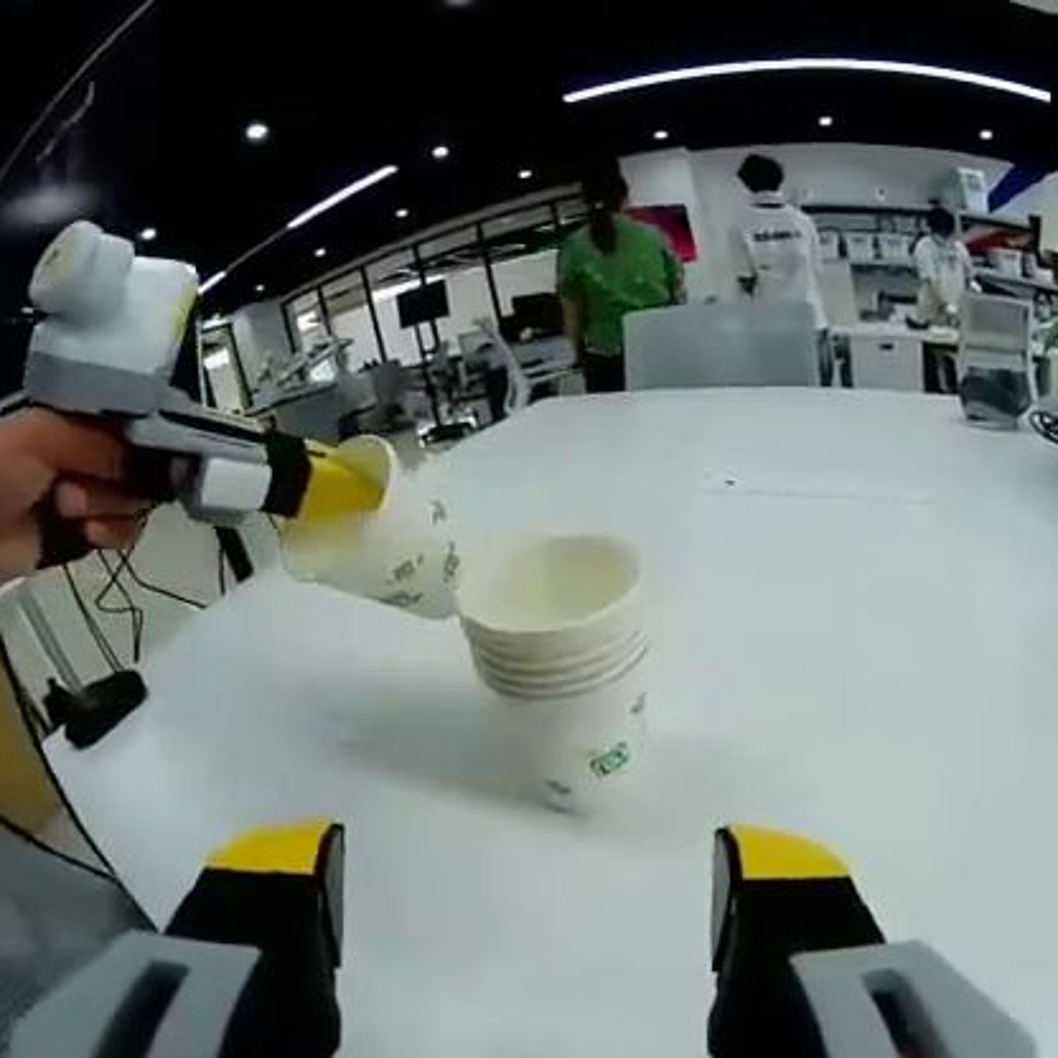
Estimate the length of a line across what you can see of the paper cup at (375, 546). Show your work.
Physical size ≈ 6.4 cm
Opposite edges: (360, 597), (400, 466)
Apparent size = √((400 - 360)² + (597 - 466)²) = 137 px
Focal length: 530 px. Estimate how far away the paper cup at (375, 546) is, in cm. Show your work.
Distance = focal length × physical size / apparent size = 530 × 6.4 / 137 = 24.8 cm
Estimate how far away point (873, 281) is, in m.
3.029
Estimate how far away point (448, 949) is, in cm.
17.6
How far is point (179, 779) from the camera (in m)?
0.289
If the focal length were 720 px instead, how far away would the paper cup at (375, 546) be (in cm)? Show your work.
Distance = focal length × physical size / apparent size = 720 × 6.4 / 137 = 33.6 cm
